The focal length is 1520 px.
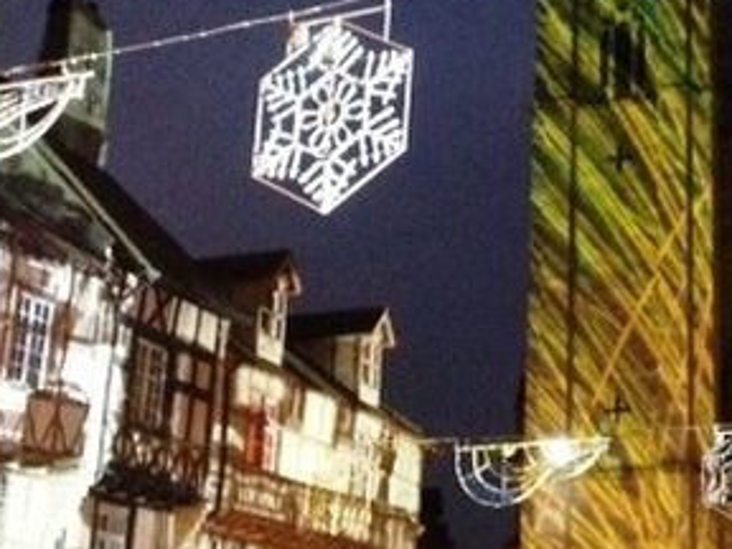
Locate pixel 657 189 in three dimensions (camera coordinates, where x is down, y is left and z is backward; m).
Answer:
(-1.54, -5.23, -27.08)

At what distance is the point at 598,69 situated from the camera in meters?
28.3

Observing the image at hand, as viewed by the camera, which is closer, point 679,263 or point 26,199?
point 26,199

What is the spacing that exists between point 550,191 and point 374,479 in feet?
20.9

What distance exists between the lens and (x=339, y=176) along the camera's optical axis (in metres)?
9.88

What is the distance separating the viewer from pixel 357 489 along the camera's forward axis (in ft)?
92.5

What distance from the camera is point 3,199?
1982 cm

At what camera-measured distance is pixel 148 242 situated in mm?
25760

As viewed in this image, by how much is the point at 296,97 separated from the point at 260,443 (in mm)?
15441

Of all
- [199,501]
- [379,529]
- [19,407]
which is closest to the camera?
[19,407]

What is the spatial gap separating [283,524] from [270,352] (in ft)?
9.69

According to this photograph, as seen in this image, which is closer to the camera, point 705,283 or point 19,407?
point 19,407

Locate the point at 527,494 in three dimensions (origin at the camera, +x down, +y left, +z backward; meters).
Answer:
(3.76, -2.75, -25.83)

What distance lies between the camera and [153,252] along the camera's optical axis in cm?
2511

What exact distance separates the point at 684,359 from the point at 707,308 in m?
1.01

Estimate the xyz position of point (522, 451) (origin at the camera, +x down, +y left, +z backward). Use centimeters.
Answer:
(331, -291, -2825)

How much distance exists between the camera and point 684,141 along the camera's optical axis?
2697 cm

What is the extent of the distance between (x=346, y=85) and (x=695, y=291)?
17064mm

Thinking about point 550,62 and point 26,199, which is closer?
point 26,199

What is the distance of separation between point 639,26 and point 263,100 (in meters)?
18.7

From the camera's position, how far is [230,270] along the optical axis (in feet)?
90.3

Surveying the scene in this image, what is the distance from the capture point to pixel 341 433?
91.9 ft

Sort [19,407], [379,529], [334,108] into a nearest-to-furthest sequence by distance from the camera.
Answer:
1. [334,108]
2. [19,407]
3. [379,529]
